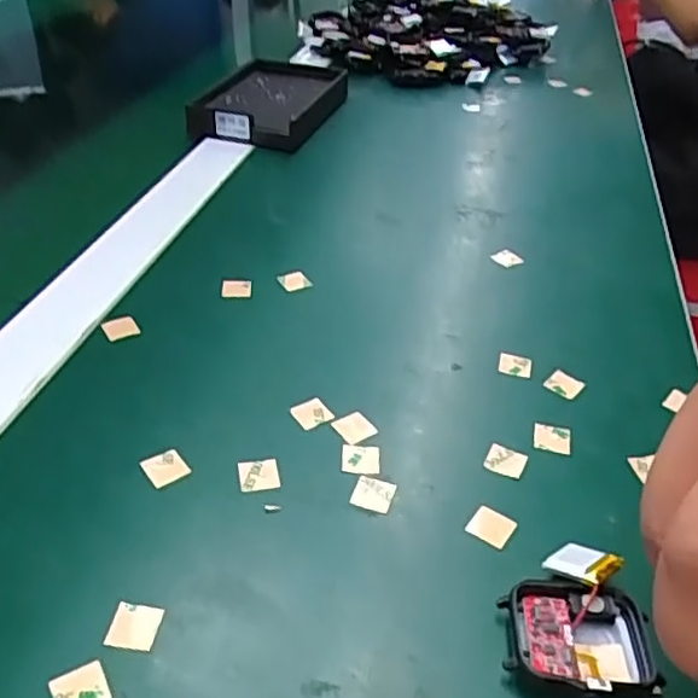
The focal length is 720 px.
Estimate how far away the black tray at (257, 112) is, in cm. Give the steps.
Edge pixels: (193, 100), (330, 116)
Actual size ≈ 11.3 cm
Apparent size = √((330 - 193)² + (116 - 100)²) = 138 px
Depth = focal length · actual size / apparent size = 720 · 11.3 / 138 = 59.0 cm
